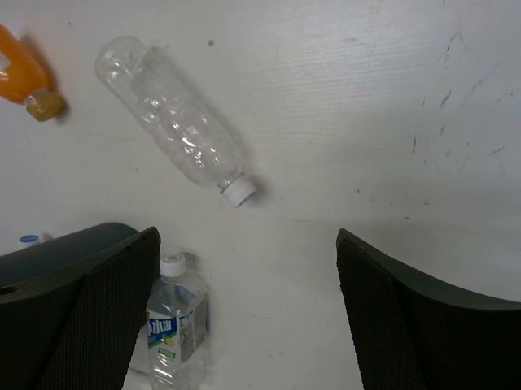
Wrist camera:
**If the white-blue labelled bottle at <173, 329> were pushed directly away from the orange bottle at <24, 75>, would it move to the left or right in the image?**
Right

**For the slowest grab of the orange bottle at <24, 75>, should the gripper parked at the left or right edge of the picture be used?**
Right

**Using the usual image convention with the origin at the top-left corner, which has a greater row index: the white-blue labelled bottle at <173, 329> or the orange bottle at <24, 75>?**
The white-blue labelled bottle

